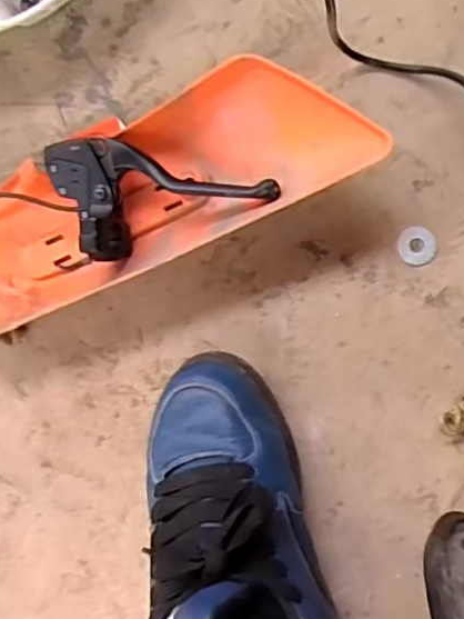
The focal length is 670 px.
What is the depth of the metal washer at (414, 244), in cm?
48.7
